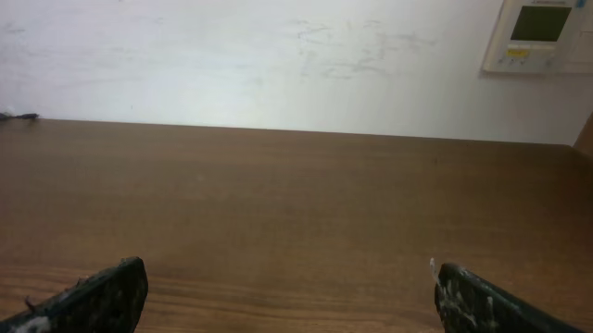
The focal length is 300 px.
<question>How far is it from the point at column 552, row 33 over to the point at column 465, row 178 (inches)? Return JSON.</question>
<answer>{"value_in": 11.8}</answer>
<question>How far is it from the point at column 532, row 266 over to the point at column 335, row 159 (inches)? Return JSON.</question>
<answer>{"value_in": 11.8}</answer>
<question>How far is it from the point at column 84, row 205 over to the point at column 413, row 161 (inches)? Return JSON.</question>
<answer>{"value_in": 19.9}</answer>
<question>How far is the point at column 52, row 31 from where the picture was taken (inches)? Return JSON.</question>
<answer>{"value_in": 21.7}</answer>
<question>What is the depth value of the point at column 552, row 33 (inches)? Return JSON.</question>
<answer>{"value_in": 20.1}</answer>
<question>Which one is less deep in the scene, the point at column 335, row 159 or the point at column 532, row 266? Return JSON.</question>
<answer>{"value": "point at column 532, row 266"}</answer>
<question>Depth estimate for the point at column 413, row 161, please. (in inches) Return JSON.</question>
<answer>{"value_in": 20.8}</answer>
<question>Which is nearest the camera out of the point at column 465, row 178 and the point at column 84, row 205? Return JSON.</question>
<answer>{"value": "point at column 84, row 205"}</answer>
